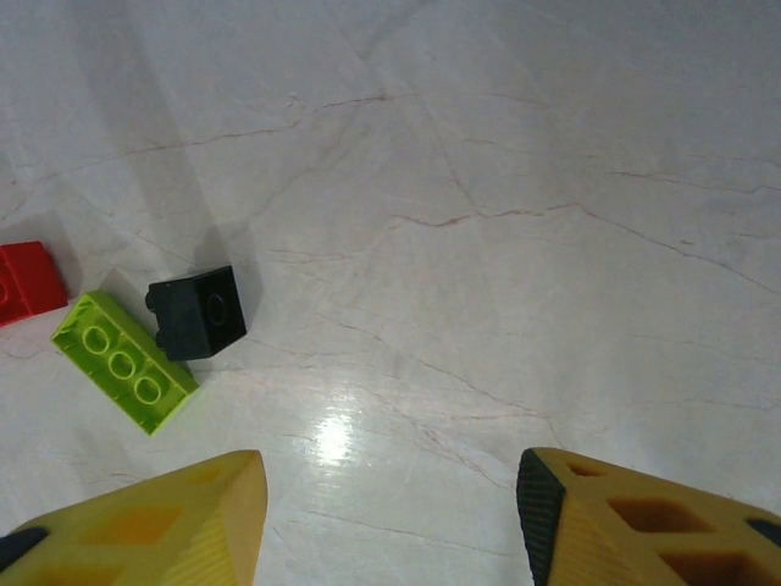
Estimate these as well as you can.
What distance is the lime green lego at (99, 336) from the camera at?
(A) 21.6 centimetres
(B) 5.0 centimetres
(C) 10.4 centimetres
A
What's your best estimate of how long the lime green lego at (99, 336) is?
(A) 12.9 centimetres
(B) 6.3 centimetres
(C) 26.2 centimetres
B
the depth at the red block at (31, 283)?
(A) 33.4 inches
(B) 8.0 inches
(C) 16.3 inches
B
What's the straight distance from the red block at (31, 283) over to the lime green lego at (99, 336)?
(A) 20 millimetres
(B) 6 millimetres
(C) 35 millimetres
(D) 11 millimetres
C
